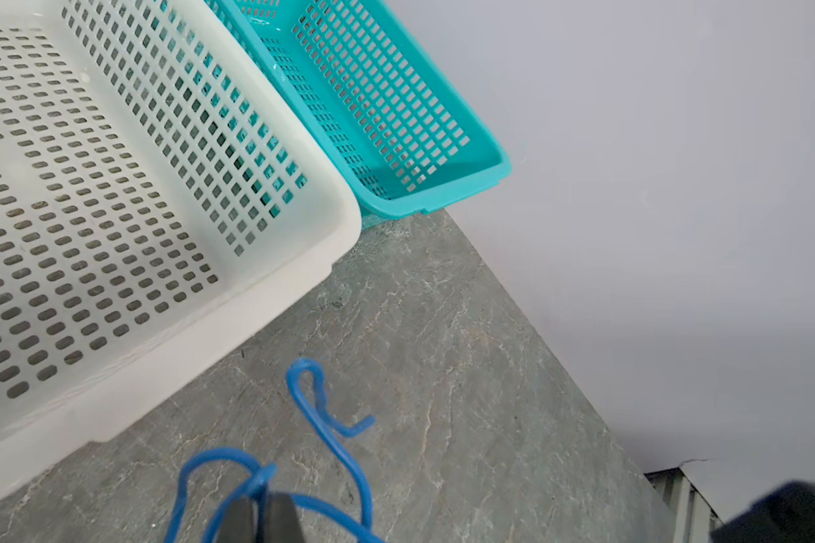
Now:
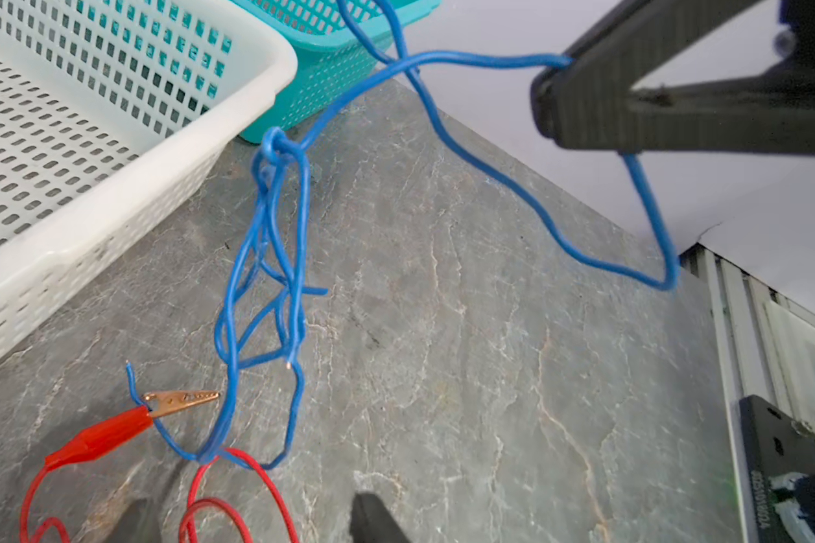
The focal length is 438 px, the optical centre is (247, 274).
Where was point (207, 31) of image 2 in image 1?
[287, 161]
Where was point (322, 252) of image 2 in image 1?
[328, 384]
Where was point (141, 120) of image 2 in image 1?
[201, 203]
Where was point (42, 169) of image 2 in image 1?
[97, 228]
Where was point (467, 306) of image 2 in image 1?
[444, 481]
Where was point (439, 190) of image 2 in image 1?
[453, 345]
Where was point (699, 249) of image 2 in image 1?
[678, 474]
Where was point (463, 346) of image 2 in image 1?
[430, 525]
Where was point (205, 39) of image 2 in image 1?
[284, 167]
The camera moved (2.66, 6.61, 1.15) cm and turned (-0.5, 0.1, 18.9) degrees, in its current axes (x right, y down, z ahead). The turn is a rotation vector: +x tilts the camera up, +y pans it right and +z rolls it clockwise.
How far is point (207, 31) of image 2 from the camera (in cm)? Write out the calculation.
Match in image 1: (287, 161)
Lens distortion: small, but non-square pixels can throw off triangulation
Depth: about 27.3 cm
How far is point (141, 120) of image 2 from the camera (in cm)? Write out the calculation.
Match in image 1: (201, 203)
Lens distortion: small, but non-square pixels can throw off triangulation
Depth: about 31.9 cm
